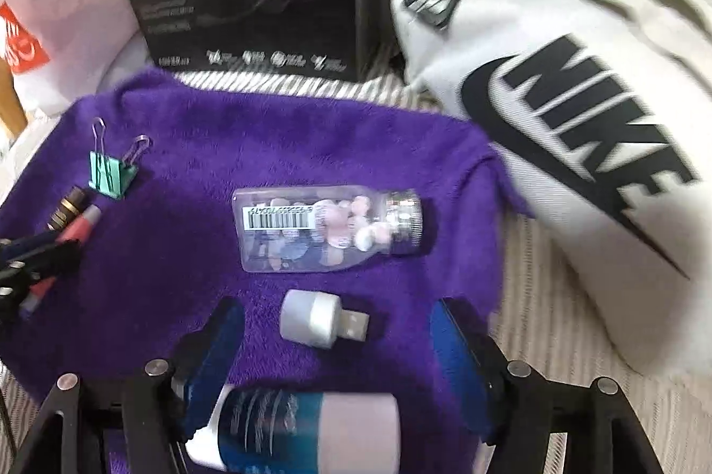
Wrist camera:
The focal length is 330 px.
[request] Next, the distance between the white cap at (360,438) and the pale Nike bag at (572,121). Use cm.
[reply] 14.3 cm
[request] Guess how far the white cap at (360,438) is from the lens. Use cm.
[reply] 8.7 cm
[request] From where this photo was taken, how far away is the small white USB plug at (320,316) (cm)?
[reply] 12.3 cm
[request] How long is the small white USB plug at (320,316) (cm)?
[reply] 3.6 cm
